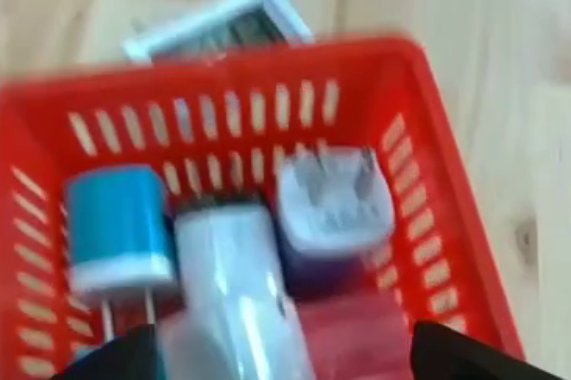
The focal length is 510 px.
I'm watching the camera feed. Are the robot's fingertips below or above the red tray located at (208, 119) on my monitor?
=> below
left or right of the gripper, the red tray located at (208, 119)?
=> left
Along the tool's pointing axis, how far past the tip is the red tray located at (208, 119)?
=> 53 millimeters
